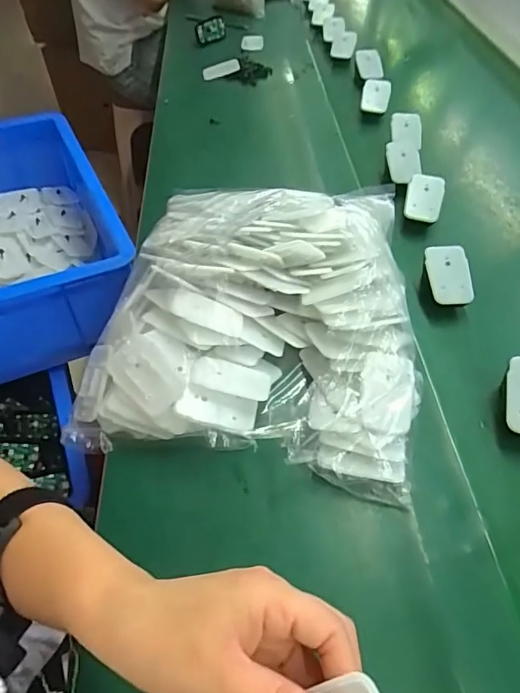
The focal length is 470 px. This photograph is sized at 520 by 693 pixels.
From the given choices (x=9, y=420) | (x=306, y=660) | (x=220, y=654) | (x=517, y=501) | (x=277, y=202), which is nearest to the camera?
(x=220, y=654)

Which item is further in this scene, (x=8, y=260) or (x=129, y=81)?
(x=129, y=81)

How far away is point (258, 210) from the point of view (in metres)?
0.47

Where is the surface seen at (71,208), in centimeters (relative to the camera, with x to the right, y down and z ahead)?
(-28.1, -20.5, 69.5)

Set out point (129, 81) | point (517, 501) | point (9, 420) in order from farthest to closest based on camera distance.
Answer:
point (129, 81)
point (9, 420)
point (517, 501)

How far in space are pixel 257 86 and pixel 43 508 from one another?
2.519ft

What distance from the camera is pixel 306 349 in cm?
45.1

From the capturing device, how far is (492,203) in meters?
0.58

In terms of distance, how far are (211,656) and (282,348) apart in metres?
0.28

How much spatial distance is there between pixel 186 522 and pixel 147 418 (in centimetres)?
9.1

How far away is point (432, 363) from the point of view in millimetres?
451

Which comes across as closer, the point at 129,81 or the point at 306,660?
the point at 306,660

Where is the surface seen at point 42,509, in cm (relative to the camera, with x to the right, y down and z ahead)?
(-13.0, 9.7, 27.9)

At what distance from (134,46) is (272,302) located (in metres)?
0.97

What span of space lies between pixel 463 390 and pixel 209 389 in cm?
23.8

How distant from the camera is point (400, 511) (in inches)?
14.33

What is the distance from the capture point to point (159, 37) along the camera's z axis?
3.588 ft

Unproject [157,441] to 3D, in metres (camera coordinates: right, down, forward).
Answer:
(-0.087, 0.080, 0.394)

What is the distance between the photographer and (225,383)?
400mm

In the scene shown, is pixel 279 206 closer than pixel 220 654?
No

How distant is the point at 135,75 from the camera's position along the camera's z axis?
1179mm

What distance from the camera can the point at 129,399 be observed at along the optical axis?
0.39 m

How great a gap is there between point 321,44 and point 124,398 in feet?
2.62
